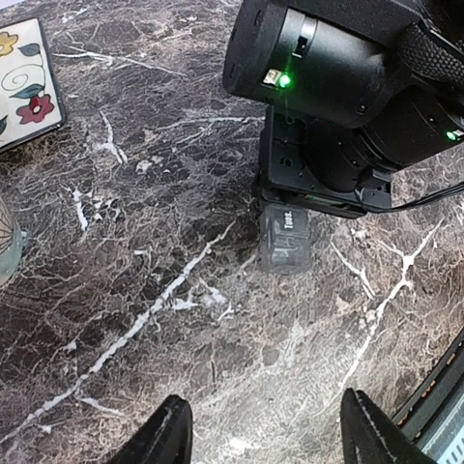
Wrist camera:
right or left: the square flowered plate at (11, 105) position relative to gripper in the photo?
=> left
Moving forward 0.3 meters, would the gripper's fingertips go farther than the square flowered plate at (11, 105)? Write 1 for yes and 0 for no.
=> 1
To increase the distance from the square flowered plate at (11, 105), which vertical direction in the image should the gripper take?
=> down
